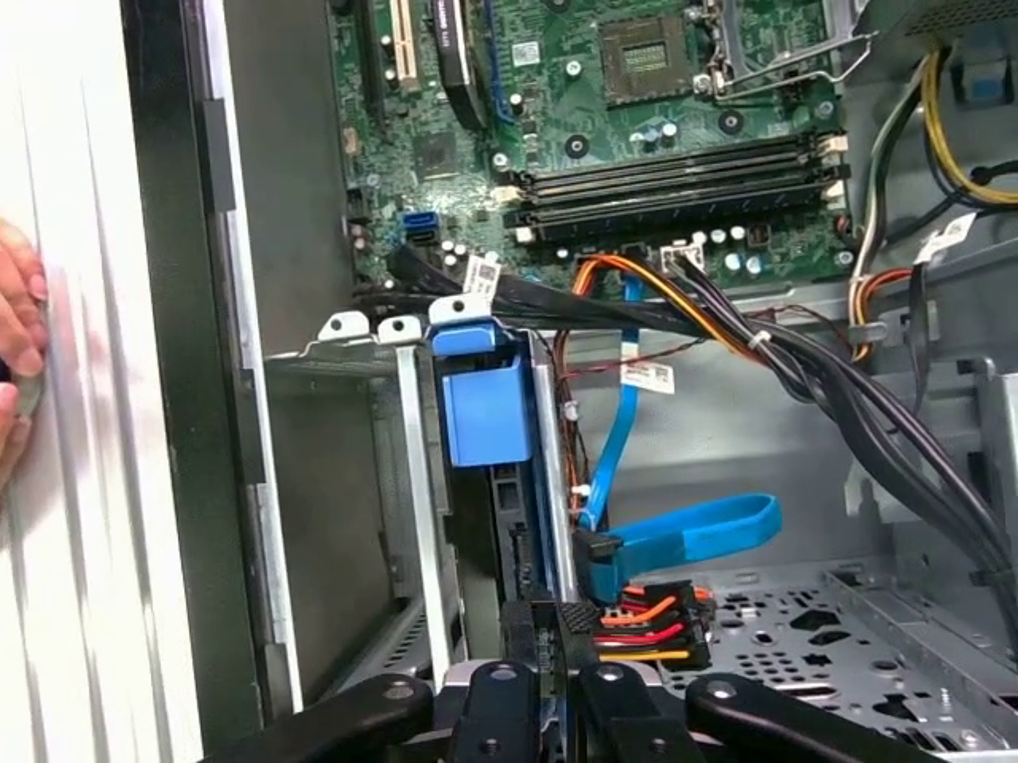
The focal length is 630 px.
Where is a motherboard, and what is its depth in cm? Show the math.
Pixel: (637, 96)
Endpoints: (341, 143), (845, 143)
Size in pixels = 845 - 341 = 504 px
Actual size ~ 24.4 cm
Depth = focal length * actual size / size in pixels = 630 * 24.4 / 504 = 30.5 cm
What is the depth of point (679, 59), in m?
0.31
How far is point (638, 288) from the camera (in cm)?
27.6
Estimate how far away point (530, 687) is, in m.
0.10
